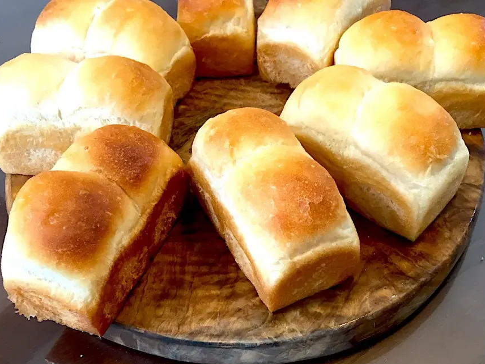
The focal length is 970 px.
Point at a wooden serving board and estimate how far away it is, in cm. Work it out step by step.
Pixel: (227, 300)
Edges: (9, 199), (467, 242)
Apparent size = sqrt((467 - 9)**2 + (242 - 199)**2) = 460 px
Physical size ~ 28.6 cm
Distance = focal length * physical size / apparent size = 970 * 28.6 / 460 = 60.3 cm
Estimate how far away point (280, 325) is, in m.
0.583
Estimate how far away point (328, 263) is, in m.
0.585
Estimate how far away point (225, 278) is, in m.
0.614
